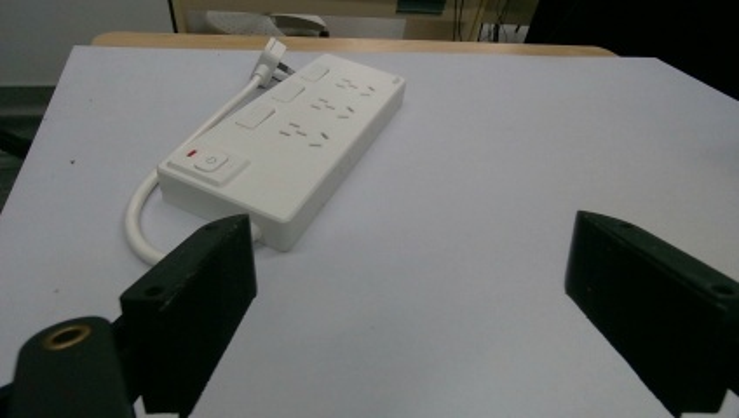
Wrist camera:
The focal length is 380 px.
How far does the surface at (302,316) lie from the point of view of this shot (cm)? 18.7 cm
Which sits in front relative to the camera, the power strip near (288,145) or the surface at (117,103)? the power strip near (288,145)
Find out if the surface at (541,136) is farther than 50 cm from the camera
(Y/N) N
